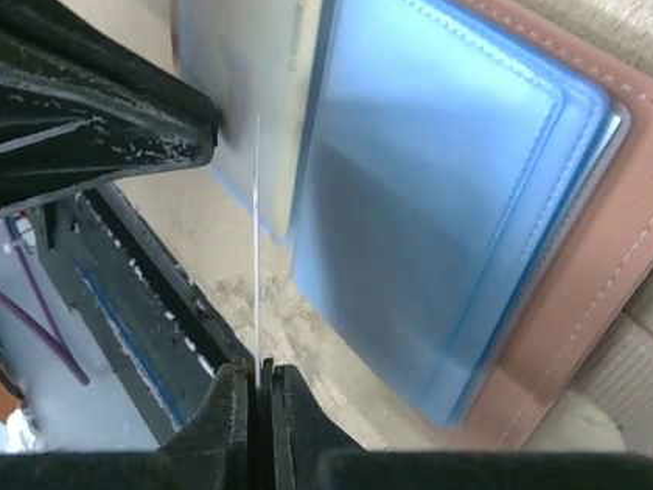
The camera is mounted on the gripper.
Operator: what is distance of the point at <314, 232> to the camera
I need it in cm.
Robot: approx. 18.2 centimetres
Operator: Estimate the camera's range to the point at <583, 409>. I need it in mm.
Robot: approx. 143 millimetres
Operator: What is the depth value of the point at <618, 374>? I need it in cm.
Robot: approx. 13.4 centimetres
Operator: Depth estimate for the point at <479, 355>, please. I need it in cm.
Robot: approx. 14.7 centimetres
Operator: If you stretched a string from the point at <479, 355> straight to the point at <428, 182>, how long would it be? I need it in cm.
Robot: approx. 3.9 centimetres
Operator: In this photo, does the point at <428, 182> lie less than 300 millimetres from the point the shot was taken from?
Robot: yes
